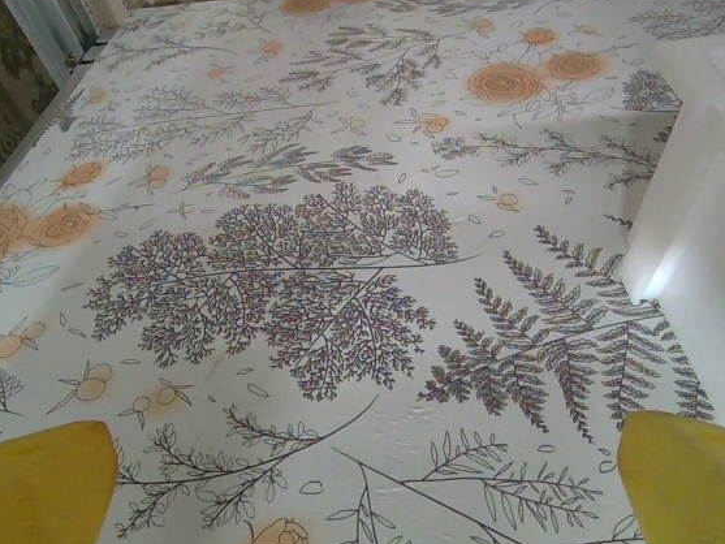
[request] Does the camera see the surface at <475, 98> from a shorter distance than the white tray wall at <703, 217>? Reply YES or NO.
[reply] NO
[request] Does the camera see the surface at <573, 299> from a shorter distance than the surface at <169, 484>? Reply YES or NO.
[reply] NO
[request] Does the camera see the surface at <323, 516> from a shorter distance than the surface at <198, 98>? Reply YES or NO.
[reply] YES
